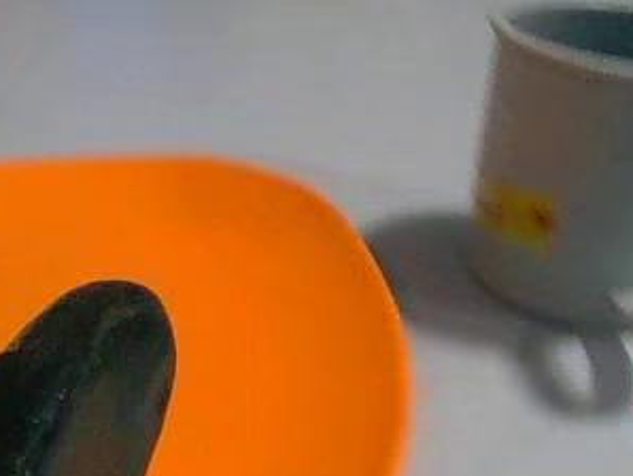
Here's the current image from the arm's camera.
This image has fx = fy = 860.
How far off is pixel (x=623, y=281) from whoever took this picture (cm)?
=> about 24.0 cm
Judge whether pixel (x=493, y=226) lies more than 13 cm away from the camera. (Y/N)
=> Y
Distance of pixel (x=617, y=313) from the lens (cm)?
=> about 24.4 cm
